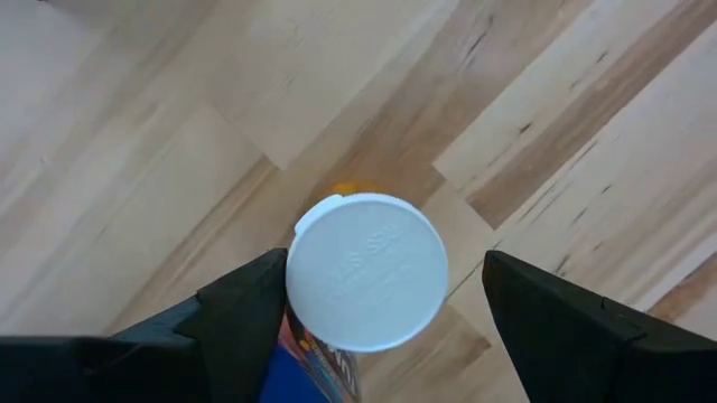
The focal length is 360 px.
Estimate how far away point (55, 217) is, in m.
0.141
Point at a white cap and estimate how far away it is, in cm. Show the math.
Position in the image: (366, 264)
Edge pixels: (287, 273), (447, 273)
Size in pixels = 447 - 287 = 160 px
Actual size: about 4.2 cm
Distance = focal length * actual size / size in pixels = 360 * 4.2 / 160 = 9.4 cm
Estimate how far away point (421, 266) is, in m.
0.094
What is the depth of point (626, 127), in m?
0.153
